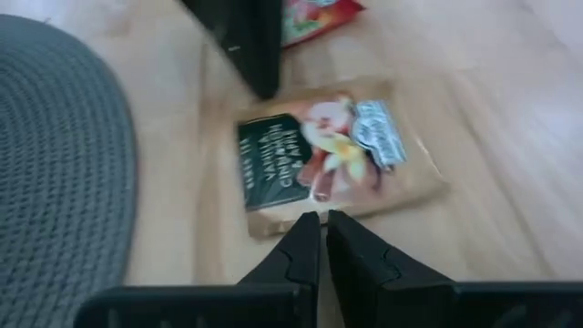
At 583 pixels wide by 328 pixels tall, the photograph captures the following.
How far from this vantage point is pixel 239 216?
113mm

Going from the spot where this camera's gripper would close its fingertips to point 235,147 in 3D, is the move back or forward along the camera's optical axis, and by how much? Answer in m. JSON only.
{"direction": "forward", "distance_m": 0.020}

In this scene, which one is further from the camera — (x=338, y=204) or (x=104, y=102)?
(x=104, y=102)

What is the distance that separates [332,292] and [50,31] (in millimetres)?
226

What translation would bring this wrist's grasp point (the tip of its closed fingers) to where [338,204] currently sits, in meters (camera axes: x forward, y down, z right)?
(0.003, -0.005, 0.007)

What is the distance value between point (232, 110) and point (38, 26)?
15.6 centimetres

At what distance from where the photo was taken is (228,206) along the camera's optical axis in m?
0.115

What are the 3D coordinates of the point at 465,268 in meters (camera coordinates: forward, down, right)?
(0.097, 0.034, 0.057)

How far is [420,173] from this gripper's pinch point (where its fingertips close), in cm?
4.4

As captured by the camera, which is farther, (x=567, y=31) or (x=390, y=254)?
(x=567, y=31)

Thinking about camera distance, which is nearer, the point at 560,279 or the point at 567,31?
the point at 560,279

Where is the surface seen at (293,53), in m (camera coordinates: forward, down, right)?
(0.158, -0.061, 0.000)

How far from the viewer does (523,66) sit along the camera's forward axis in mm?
142

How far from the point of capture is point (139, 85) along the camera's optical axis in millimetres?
154

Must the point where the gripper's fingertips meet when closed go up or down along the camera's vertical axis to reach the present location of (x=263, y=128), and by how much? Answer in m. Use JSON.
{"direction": "up", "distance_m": 0.036}

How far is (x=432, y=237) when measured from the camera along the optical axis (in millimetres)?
103

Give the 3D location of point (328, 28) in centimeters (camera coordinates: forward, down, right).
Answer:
(16.4, -7.7, 1.9)

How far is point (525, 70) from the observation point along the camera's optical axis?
140mm

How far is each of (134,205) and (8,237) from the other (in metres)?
0.050

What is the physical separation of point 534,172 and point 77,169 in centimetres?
18.9

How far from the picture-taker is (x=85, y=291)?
0.332 ft

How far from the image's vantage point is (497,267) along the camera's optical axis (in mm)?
97

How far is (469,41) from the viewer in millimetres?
153

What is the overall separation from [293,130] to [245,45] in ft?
0.139

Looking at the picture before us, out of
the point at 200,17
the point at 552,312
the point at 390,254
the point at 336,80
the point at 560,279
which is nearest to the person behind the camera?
the point at 552,312

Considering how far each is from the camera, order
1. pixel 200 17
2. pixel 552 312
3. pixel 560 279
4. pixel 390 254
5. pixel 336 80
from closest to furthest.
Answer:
1. pixel 552 312
2. pixel 390 254
3. pixel 560 279
4. pixel 200 17
5. pixel 336 80

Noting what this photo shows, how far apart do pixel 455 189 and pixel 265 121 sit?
0.274ft
